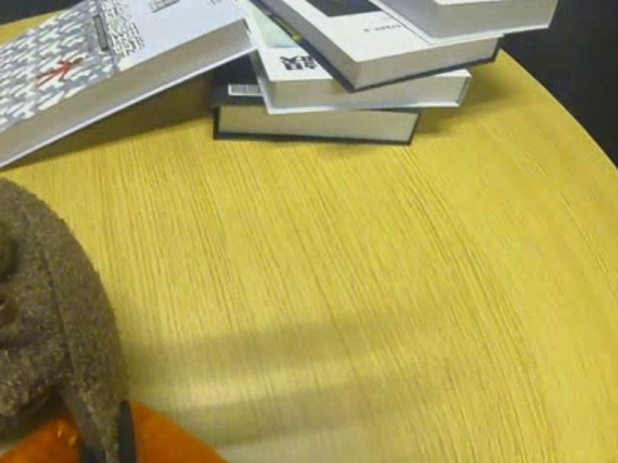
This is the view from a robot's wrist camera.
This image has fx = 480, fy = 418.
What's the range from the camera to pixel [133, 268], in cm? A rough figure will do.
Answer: 29 cm
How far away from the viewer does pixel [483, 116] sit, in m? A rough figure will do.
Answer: 0.42 m
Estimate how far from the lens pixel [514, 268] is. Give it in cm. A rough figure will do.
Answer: 32 cm
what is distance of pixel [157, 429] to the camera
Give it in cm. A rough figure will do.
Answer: 13 cm
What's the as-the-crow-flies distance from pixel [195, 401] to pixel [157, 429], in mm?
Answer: 126 mm
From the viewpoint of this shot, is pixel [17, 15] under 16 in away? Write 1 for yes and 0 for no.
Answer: 0
